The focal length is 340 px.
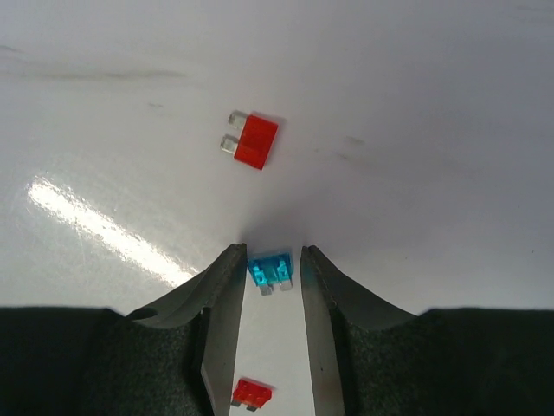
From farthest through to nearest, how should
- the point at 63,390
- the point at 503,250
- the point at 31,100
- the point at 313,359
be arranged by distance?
the point at 503,250
the point at 31,100
the point at 313,359
the point at 63,390

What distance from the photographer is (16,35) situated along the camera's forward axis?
0.398 feet

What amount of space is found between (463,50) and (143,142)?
0.13 m

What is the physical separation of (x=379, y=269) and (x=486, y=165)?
2.45 inches

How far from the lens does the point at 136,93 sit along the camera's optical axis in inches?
5.06

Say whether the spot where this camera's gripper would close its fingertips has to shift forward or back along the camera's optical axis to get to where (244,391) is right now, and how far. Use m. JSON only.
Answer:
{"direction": "forward", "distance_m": 0.031}

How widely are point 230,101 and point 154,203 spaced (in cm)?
5.4

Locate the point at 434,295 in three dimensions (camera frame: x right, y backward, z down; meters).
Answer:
(0.074, -0.161, 0.041)

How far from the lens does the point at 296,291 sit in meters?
0.16

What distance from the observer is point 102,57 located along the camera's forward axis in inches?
4.88

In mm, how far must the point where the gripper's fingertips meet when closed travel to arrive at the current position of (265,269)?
9

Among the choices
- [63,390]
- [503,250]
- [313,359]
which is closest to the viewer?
[63,390]

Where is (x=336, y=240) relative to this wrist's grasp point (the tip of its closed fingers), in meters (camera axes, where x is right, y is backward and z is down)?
(0.031, -0.002, -0.005)

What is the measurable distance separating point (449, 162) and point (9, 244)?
7.66 inches

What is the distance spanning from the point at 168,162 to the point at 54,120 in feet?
0.15

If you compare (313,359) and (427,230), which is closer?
(313,359)

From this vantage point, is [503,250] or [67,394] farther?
[503,250]

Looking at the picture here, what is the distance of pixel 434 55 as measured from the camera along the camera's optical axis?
0.405 feet

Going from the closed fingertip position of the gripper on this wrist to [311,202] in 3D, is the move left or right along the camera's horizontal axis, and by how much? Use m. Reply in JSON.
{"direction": "right", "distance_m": 0.019}

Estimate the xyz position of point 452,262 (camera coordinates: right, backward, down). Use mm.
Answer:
(79, -155, 24)

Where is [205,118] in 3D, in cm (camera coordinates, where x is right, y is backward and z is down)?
(-2.9, -13.2, -3.6)

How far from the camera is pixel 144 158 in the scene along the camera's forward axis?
0.14m

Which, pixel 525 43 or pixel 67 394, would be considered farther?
pixel 525 43

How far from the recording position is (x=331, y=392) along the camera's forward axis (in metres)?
0.07

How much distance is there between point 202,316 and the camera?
70 mm

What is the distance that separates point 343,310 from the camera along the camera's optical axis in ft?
0.25

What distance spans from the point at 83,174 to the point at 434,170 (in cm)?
14.5
